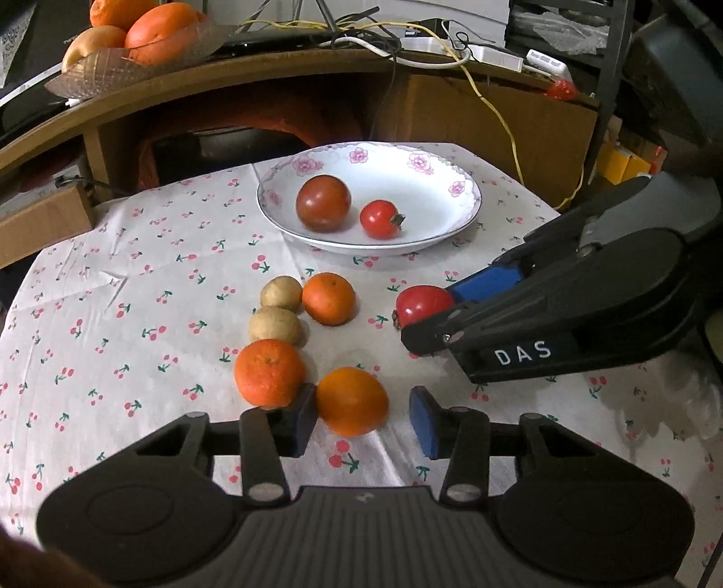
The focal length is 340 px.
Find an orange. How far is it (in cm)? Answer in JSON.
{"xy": [351, 400], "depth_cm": 13.7}
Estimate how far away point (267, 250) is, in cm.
24.9
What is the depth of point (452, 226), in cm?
25.0
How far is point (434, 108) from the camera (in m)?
0.404
